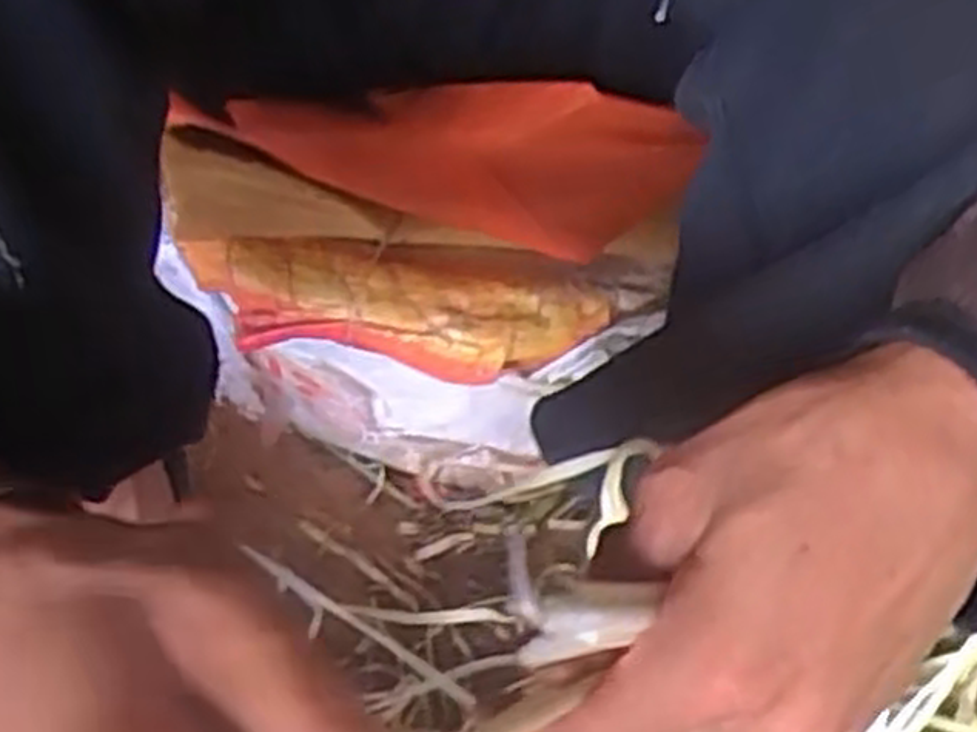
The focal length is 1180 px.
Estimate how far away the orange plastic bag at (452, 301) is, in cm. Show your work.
Opposite edges: (156, 270), (672, 270)
Real span ~ 24.3 cm
Span in pixels = 672 - 156 = 516 px
Distance from the camera = focal length * real span / span in pixels = 1180 * 24.3 / 516 = 55.6 cm
